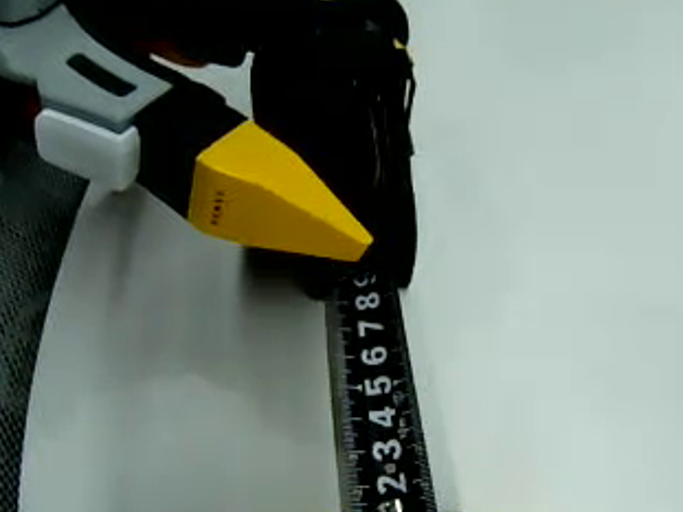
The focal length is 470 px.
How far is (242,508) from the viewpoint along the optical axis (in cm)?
13.0

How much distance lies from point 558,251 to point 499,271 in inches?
0.99

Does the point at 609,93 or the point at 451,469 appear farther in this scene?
the point at 609,93

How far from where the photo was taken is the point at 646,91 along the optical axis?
203 mm

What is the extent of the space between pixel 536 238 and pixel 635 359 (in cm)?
5.9

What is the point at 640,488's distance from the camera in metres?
0.108

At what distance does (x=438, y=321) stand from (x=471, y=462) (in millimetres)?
49

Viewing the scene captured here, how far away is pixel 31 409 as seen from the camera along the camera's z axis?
0.166 m

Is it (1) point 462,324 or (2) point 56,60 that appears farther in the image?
(1) point 462,324

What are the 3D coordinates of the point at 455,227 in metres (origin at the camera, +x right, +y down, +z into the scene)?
(0.044, -0.011, 0.175)

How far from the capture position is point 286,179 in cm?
12.1

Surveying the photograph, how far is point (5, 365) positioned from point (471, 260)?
0.227 m

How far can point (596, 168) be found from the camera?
17.9 centimetres

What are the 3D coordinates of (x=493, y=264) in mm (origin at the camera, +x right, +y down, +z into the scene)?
(55, 3, 162)

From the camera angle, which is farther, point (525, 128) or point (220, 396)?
point (525, 128)

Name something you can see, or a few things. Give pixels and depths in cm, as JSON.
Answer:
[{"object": "blade", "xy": [376, 387], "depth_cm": 12.1}]

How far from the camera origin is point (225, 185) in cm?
11.8

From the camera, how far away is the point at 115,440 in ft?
0.496
